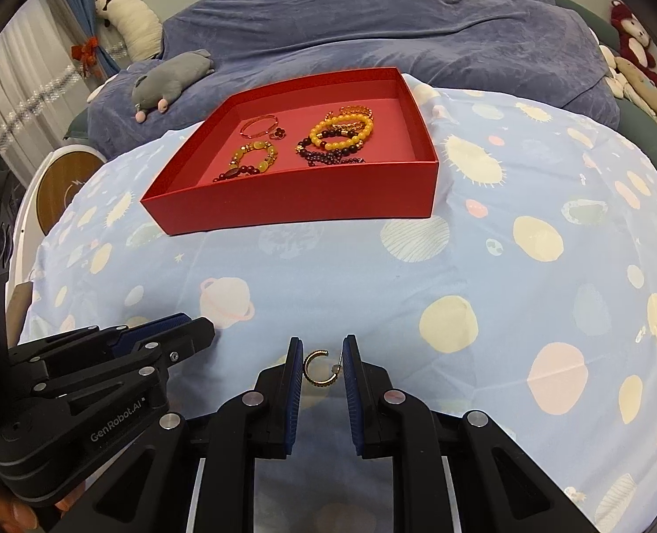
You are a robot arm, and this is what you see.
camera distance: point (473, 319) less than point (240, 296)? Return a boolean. True
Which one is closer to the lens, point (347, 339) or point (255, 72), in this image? point (347, 339)
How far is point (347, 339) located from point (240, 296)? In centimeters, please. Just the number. 9.3
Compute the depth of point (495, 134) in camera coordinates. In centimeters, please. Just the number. 24.5
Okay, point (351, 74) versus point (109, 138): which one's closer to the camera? point (351, 74)
